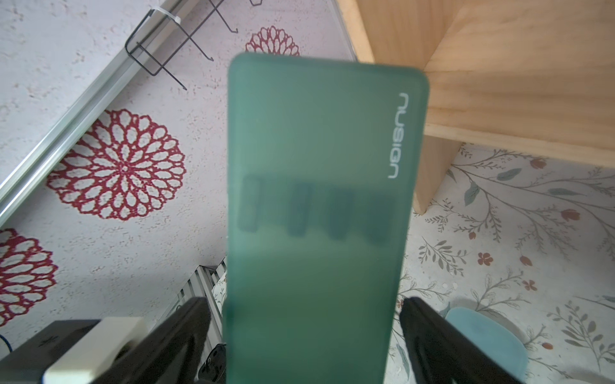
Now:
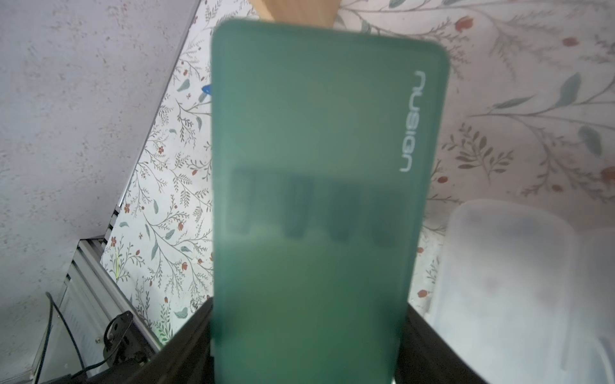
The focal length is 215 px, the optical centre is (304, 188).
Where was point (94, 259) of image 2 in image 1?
[206, 285]
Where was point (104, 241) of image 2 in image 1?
[214, 272]
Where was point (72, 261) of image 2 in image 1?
[188, 280]
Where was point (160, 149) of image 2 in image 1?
hidden
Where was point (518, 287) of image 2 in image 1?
out of view
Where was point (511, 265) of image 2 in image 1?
out of view
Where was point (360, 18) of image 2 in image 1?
[470, 178]
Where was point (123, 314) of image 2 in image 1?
[221, 345]
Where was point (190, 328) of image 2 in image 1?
on the gripper
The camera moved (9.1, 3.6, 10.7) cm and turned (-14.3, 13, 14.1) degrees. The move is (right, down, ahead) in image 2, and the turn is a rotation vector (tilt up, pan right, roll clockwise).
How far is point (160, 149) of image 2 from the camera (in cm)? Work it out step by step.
Same point in image 1: hidden, so can't triangulate
Estimated depth ≈ 38.6 cm
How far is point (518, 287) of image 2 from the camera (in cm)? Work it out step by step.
Same point in image 1: out of view, so can't triangulate
Estimated depth ≈ 16.6 cm
